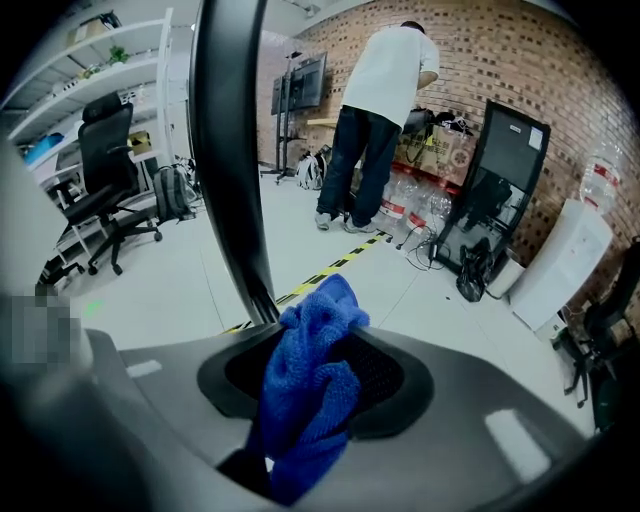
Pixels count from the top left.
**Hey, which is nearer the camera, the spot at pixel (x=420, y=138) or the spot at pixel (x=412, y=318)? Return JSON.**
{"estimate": "spot at pixel (x=412, y=318)"}

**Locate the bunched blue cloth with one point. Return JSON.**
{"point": [317, 321]}

